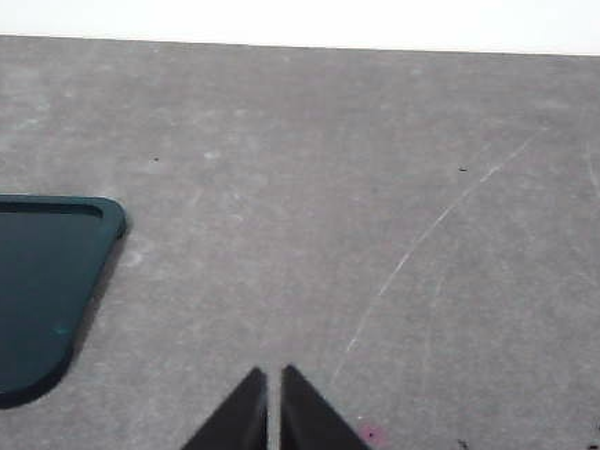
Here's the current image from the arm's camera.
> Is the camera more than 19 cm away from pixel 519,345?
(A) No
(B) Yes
(B) Yes
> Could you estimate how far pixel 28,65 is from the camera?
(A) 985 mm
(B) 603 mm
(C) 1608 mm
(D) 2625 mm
(B) 603 mm
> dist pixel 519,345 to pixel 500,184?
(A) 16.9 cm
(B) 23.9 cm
(A) 16.9 cm
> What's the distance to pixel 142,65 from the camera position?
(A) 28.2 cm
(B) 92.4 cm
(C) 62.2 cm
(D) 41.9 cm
(C) 62.2 cm
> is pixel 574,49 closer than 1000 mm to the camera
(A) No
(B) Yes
(B) Yes
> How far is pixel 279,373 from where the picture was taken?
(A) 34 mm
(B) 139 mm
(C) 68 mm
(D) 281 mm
(D) 281 mm
